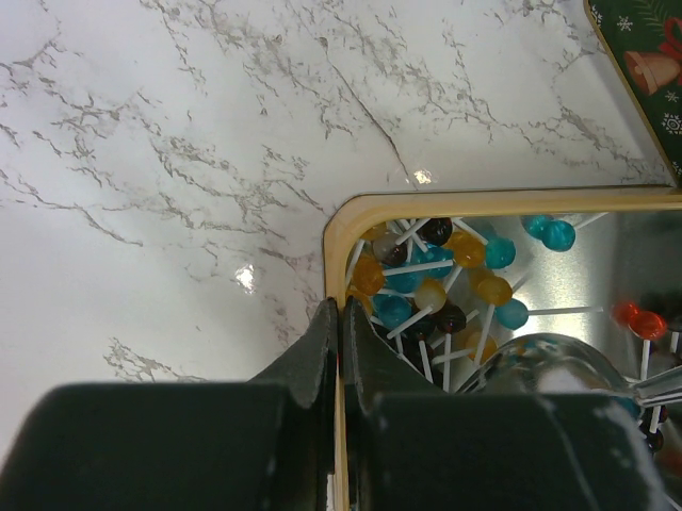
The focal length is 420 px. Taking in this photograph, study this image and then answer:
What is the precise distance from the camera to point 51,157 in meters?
0.164

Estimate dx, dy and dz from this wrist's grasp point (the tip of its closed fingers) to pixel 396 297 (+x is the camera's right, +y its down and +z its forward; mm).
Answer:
(24, -1, 35)

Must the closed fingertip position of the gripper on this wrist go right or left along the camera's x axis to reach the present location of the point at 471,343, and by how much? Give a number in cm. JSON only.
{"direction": "right", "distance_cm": 6.0}

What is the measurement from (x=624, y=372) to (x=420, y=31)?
197mm

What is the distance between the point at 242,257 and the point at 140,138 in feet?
0.206

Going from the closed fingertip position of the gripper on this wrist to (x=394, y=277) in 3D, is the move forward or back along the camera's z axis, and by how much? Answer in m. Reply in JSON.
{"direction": "forward", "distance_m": 0.032}

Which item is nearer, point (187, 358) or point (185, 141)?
point (185, 141)

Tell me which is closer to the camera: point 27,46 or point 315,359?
point 315,359

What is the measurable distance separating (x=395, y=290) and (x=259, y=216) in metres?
0.067

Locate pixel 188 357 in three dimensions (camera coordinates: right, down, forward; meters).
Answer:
(-0.073, 0.046, 0.191)

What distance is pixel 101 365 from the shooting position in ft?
0.613

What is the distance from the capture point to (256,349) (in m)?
0.195

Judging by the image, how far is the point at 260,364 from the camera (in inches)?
7.74

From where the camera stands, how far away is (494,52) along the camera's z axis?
176mm

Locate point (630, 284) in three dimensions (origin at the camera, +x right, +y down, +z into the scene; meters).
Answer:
(0.142, 0.014, 0.207)

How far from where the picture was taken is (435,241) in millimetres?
178

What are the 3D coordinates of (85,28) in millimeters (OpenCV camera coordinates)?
(-98, -86, 155)

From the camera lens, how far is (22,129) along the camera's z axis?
161 millimetres

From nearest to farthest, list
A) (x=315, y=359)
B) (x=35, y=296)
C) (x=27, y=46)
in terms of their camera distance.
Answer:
(x=315, y=359) < (x=27, y=46) < (x=35, y=296)

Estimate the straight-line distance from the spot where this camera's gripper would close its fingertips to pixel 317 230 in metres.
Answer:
0.048

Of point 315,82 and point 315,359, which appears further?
point 315,82

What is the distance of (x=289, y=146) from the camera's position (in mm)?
175

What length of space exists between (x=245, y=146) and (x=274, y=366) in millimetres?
112

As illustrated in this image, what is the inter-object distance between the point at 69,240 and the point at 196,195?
0.183 feet

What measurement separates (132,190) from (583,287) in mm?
212

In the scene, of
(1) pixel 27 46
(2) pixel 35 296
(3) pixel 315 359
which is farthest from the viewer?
(2) pixel 35 296

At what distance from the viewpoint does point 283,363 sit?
8.8 cm
